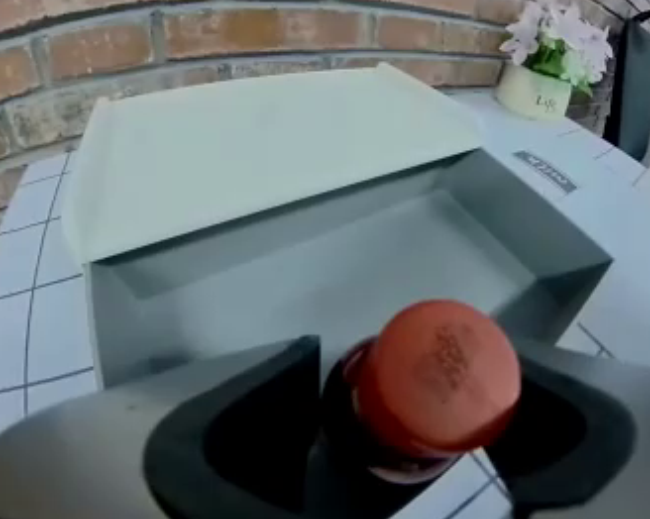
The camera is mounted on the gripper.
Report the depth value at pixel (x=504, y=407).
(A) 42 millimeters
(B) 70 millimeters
B
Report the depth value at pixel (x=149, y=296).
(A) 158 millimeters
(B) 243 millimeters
A
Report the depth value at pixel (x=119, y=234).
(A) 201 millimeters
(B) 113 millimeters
B
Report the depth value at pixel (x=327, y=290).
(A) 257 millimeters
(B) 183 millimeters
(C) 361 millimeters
B
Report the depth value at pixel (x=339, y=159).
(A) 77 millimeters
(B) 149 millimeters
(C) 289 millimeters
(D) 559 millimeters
B
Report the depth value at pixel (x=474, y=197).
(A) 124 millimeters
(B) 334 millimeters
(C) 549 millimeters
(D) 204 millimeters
D
